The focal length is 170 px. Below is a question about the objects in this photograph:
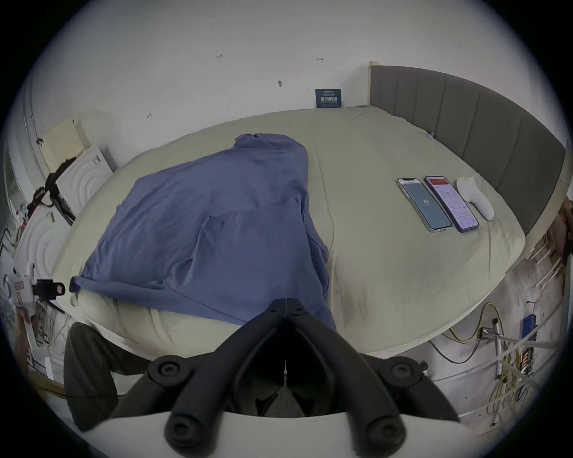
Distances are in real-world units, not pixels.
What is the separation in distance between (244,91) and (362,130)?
2.675 ft

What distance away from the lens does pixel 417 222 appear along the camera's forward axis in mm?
245

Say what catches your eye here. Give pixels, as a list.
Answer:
- white remote (474,198)
- grey headboard (464,124)

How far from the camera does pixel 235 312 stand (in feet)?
0.62

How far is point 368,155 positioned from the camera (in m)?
0.39

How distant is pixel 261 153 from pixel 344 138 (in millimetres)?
264

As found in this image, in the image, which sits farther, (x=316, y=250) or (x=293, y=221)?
(x=293, y=221)

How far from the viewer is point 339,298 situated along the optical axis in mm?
190

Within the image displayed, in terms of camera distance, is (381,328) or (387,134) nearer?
(381,328)

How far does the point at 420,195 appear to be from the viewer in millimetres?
281

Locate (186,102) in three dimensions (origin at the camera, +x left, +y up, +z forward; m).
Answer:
(0.676, 0.853, 0.798)

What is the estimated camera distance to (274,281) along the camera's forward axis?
20.8cm

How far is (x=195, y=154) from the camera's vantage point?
0.54 meters

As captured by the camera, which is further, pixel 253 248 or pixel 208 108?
pixel 208 108

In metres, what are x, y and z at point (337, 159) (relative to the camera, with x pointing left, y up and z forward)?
(-0.124, 0.171, 0.384)

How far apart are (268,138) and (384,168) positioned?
325 millimetres

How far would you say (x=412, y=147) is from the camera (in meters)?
0.40

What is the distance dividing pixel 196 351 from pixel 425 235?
387 mm
